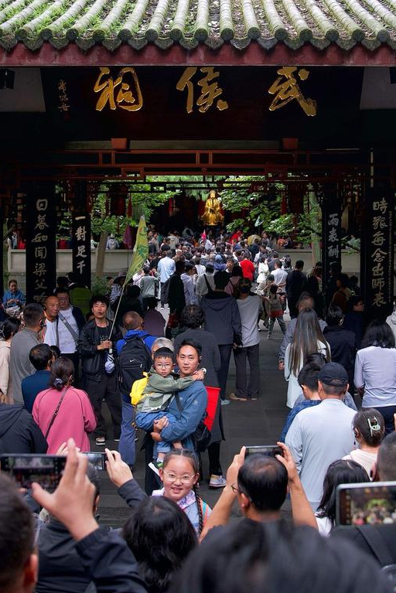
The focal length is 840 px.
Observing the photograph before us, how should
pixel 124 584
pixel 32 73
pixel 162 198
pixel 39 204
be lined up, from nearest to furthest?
pixel 124 584
pixel 32 73
pixel 39 204
pixel 162 198

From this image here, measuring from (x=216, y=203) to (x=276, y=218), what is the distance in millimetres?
10077

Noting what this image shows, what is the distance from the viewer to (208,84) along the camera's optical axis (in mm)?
8701

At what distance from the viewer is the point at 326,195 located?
624 inches

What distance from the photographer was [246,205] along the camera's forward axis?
78.2 feet

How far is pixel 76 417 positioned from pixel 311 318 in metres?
2.53

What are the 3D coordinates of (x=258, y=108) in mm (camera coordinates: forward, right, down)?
(9168, 667, -2066)

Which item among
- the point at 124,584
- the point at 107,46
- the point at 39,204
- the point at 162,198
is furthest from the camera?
the point at 162,198

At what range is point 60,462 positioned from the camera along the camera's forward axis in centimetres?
258

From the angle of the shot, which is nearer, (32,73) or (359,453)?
(359,453)

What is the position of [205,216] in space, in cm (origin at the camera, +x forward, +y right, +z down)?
(3258, 28, -309)

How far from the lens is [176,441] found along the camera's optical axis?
19.8 feet

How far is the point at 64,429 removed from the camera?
6056mm

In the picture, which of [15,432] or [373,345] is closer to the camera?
[15,432]

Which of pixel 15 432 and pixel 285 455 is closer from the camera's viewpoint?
pixel 285 455

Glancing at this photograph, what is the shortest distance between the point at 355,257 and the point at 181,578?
2577 centimetres

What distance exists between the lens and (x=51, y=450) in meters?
6.06

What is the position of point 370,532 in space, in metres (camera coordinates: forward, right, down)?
(3.15, 0.64, 0.87)

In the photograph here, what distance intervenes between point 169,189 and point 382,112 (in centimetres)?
383

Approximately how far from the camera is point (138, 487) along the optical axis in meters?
3.36

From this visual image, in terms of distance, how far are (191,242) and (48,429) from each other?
101 feet

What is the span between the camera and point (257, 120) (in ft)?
30.6

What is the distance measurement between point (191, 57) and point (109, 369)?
3490mm
